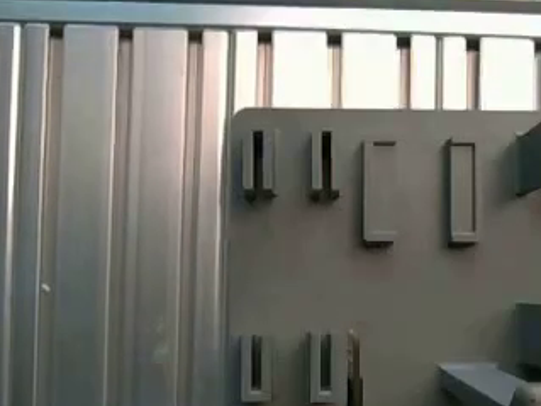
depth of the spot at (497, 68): 38.2 cm
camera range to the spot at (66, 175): 38.4 cm
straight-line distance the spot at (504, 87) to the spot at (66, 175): 25.0 cm
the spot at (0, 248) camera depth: 38.0 cm
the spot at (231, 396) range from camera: 36.1 cm
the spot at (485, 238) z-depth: 36.3 cm
